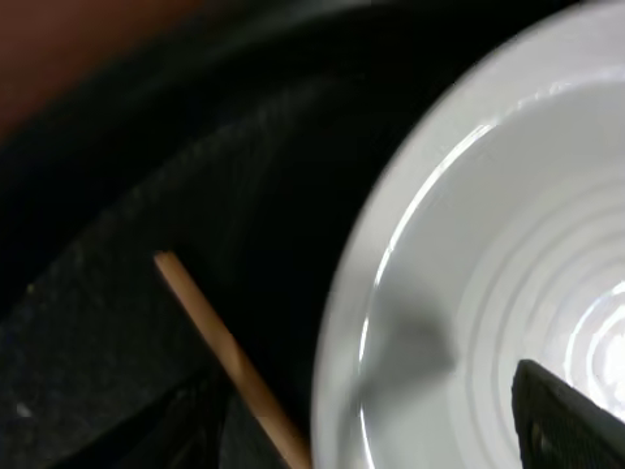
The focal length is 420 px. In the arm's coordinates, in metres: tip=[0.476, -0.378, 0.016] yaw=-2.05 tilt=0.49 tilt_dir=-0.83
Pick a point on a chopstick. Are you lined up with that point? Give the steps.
Chopstick: pixel (222, 352)
Spot straight below the gripper: (361, 370)
Error right in the image ~ -0.034 m
Error up in the image ~ 0.005 m
Image right, in the arm's axes = (cos(yaw), sin(yaw)) = (cos(-2.05), sin(-2.05)) = (-0.461, -0.887)
Image up, in the arm's axes = (-sin(yaw), cos(yaw)) = (0.887, -0.461)
Move = error right * image right + error up * image up = -0.034 * (-0.461, -0.887) + 0.005 * (0.887, -0.461) = (0.020, 0.028) m
Goal = tip + move = (0.476, -0.378) + (0.020, 0.028) = (0.496, -0.350) m
Length of the move = sqrt(0.020**2 + 0.028**2) = 0.034 m
Lined up (within 0.02 m)? 0.034 >= 0.02, so no
